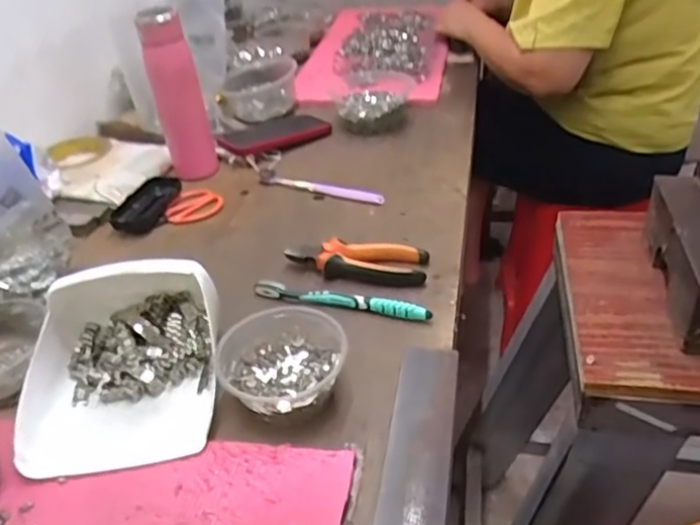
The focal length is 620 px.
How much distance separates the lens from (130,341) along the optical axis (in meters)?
0.557

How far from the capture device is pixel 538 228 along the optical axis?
1.352 metres

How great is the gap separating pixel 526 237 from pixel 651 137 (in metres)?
0.411

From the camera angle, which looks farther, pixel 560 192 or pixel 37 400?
pixel 560 192

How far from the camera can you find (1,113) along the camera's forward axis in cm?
90.7

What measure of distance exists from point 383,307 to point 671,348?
276mm

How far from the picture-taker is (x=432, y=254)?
2.200 ft

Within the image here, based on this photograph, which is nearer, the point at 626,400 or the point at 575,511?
the point at 626,400

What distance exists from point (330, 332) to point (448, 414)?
0.400 ft

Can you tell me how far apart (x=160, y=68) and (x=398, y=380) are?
51.5cm

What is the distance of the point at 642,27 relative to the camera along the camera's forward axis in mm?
1017

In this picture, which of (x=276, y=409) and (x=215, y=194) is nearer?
(x=276, y=409)

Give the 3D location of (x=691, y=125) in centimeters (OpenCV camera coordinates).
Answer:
(61.9, -24.8, 110.5)

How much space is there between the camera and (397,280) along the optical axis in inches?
25.11

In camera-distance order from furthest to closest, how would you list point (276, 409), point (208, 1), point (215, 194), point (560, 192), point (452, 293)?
point (560, 192), point (208, 1), point (215, 194), point (452, 293), point (276, 409)

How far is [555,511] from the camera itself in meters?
0.664

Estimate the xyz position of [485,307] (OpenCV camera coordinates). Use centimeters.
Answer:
(37.4, 12.4, 169.6)

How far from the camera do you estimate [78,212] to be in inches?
31.19

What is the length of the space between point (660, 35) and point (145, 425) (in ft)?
3.304

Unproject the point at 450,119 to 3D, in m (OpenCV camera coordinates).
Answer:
(0.161, -0.230, 0.991)

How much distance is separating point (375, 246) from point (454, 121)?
0.406m

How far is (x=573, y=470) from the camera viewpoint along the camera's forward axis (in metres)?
0.626

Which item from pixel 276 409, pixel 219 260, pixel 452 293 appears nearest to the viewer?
pixel 276 409
